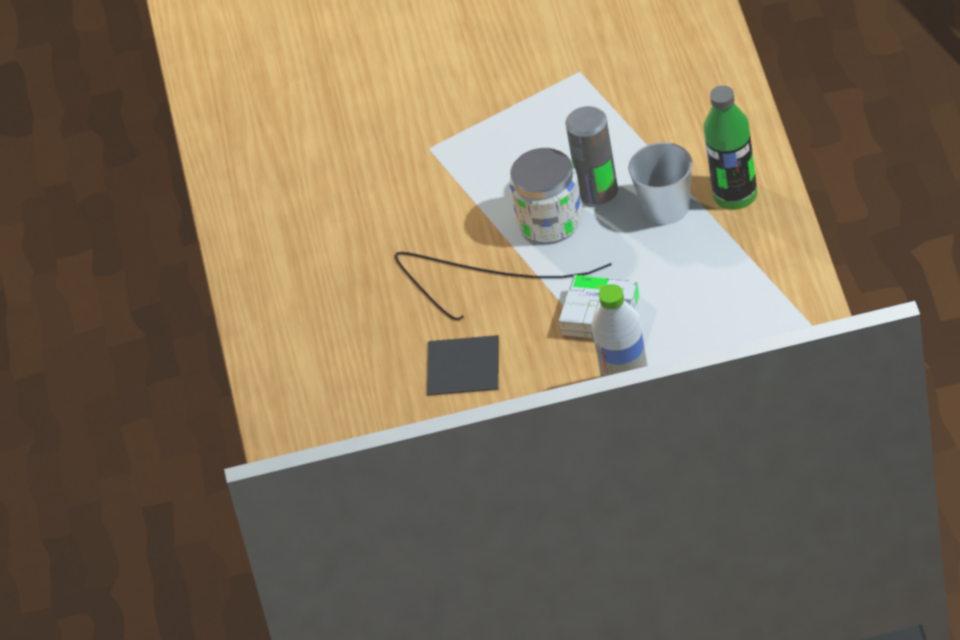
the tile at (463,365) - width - 9 cm.
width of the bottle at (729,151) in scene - 6 cm.
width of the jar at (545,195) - 8 cm.
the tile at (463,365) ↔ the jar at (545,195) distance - 24 cm.
